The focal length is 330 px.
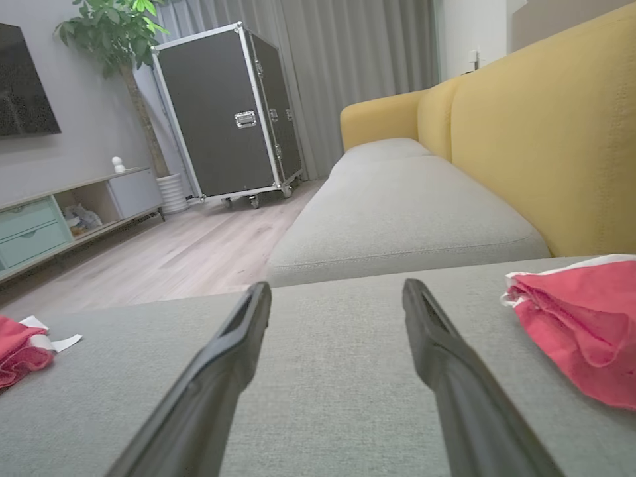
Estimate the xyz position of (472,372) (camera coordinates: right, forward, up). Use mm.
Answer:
(33, 67, -29)

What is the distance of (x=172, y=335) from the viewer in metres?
0.379

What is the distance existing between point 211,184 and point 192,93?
673 mm

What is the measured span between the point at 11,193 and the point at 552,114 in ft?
9.320

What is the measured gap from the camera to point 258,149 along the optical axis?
260.7 centimetres

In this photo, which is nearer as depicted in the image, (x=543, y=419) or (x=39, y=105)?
(x=543, y=419)

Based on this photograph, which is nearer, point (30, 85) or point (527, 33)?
point (527, 33)

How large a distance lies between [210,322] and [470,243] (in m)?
0.453

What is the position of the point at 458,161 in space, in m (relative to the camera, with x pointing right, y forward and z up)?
(0.580, 1.348, 0.317)

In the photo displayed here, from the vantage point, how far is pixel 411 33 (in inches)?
123.03

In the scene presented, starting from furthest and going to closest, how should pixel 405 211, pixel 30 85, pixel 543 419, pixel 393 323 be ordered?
pixel 30 85
pixel 405 211
pixel 393 323
pixel 543 419

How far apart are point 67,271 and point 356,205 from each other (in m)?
2.152

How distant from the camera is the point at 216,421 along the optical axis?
0.216ft

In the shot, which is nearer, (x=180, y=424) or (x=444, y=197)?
(x=180, y=424)

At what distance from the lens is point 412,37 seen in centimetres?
313.4

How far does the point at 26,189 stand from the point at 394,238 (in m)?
2.642

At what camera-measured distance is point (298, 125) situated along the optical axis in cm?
353.1

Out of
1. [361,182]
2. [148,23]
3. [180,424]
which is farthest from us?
[148,23]

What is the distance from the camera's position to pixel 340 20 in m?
3.185

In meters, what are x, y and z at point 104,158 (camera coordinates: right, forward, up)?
(-1.804, 2.864, 0.677)

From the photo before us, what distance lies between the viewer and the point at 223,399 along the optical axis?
0.070m

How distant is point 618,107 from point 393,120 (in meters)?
2.279

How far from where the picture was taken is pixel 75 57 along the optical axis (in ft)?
8.958
